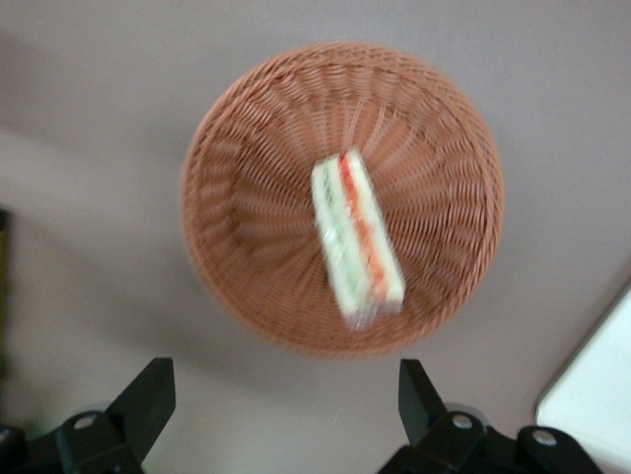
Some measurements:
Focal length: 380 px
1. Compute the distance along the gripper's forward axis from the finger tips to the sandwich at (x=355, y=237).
~15.1 centimeters
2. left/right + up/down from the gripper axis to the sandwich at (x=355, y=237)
Right: 4.3 centimeters, up: 3.2 centimeters
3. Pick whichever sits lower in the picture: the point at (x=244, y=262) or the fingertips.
The fingertips
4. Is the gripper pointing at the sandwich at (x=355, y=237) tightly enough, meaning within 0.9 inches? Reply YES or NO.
NO
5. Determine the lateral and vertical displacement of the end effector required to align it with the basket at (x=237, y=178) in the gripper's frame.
Left: 6.9 centimeters, up: 7.8 centimeters
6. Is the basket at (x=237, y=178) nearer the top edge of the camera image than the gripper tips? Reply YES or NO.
YES
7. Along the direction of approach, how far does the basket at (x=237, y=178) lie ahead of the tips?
~24.1 centimeters
